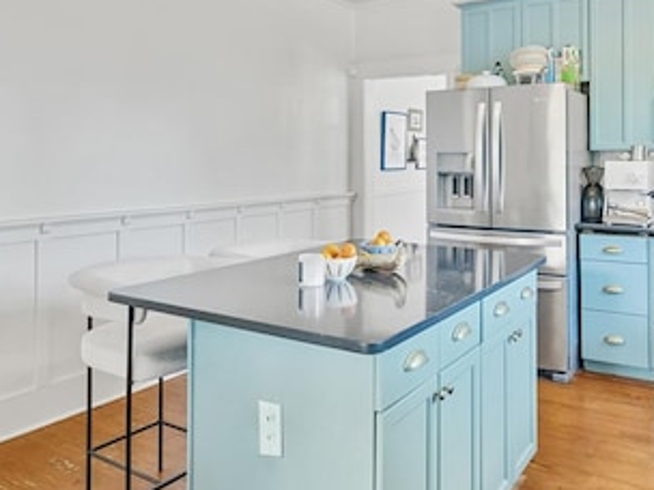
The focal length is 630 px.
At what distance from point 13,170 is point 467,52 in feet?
9.78

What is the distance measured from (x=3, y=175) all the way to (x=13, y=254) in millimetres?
392

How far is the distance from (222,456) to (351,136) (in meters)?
3.85

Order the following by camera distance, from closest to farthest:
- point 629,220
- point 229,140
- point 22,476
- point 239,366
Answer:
point 239,366, point 22,476, point 629,220, point 229,140

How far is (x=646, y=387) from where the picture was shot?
12.0 feet

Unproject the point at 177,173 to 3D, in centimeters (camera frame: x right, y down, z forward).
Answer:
(-91, -46, 401)

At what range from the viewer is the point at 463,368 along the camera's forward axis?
77.5 inches

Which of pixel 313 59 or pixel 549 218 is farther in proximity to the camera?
pixel 313 59

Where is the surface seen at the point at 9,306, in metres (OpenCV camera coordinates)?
(-1.52, 0.27, 3.31)

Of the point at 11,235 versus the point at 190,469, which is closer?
the point at 190,469

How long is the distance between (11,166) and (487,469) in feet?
8.40

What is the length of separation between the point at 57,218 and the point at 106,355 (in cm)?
134

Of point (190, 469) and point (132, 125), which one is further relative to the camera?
point (132, 125)

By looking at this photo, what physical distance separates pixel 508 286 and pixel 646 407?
5.48 feet

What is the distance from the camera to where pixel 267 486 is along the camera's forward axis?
1.75 meters

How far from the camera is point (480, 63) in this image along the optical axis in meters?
4.36

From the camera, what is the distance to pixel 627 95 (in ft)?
12.4

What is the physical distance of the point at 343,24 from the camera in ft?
17.0

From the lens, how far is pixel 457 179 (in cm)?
410

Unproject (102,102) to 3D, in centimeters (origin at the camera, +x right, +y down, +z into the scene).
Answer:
(-122, -80, 354)

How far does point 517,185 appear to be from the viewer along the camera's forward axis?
380 centimetres

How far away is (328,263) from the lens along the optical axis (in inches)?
83.7

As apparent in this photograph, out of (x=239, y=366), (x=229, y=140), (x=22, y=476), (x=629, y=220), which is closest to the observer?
(x=239, y=366)
